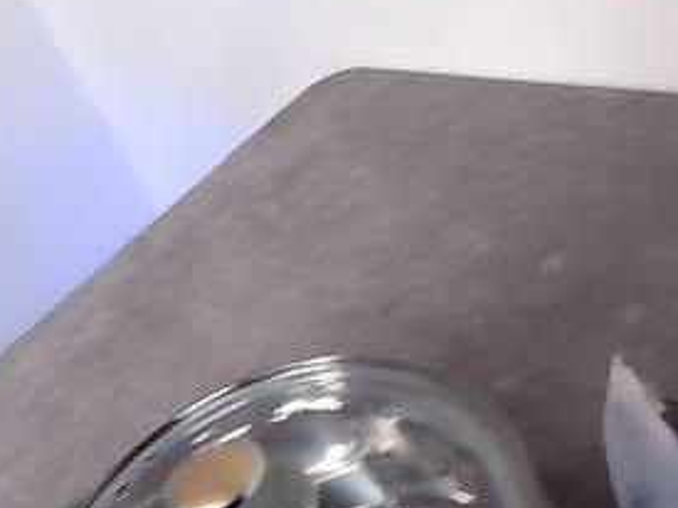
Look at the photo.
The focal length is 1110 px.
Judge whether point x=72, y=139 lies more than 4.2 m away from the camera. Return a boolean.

false

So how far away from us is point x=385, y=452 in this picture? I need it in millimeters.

Approximately 540 mm.

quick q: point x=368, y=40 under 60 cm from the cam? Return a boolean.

false

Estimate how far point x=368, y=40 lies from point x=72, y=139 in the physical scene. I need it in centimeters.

Roughly 72.7 cm in a straight line.

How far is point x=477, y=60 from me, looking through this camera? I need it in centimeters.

Looks like 102.3 cm.

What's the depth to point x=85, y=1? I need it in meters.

It's roughly 1.495 m from the lens.

